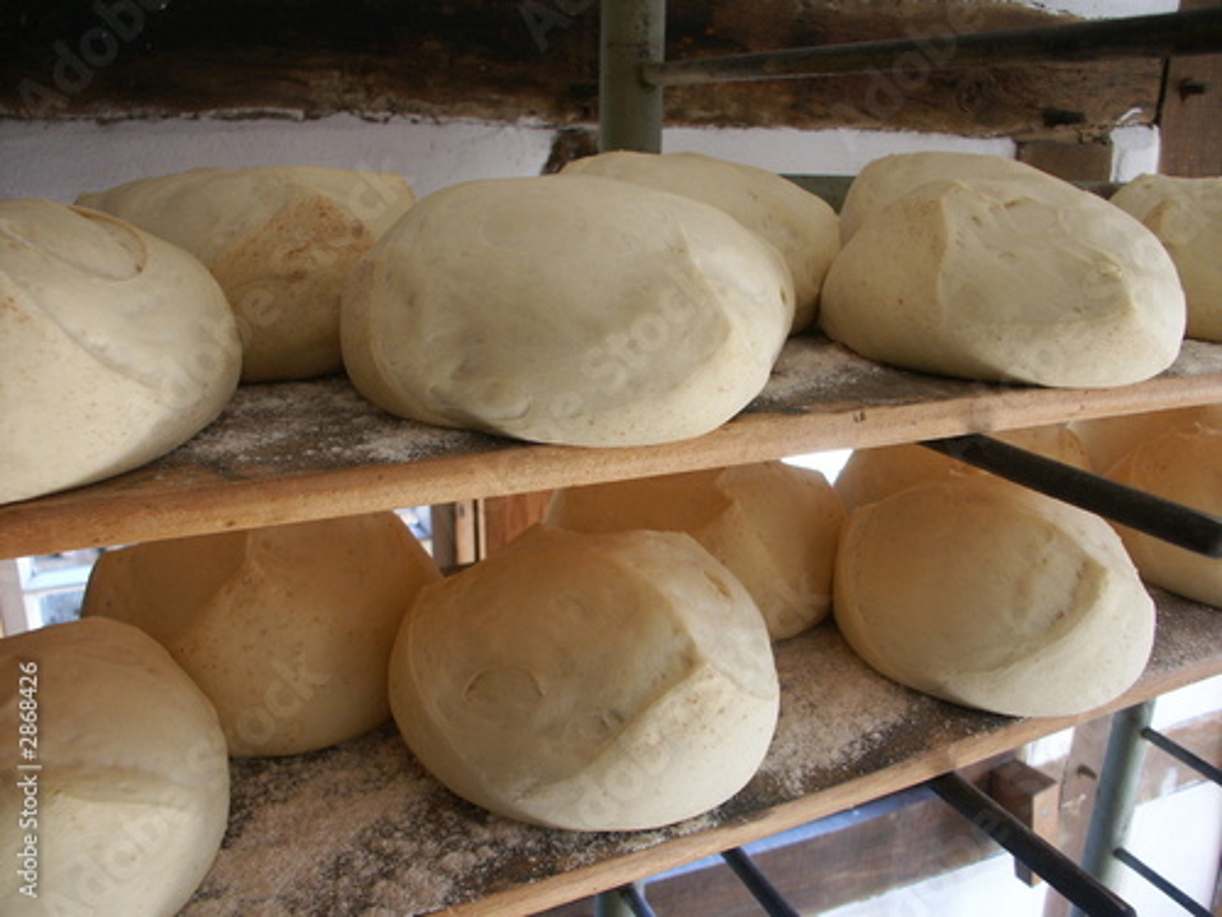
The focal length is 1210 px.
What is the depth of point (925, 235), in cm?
84.0
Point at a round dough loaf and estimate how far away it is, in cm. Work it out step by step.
Location: (568, 314)
Edges: (348, 309), (788, 314)
Size in the image = √((788 − 348)² + (314 − 309)²) = 440 px
Real size ≈ 26.0 cm
Depth = focal length × real size ÷ size in the image = 1210 × 26.0 ÷ 440 = 71.5 cm
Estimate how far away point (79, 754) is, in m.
0.73
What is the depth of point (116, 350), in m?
0.65
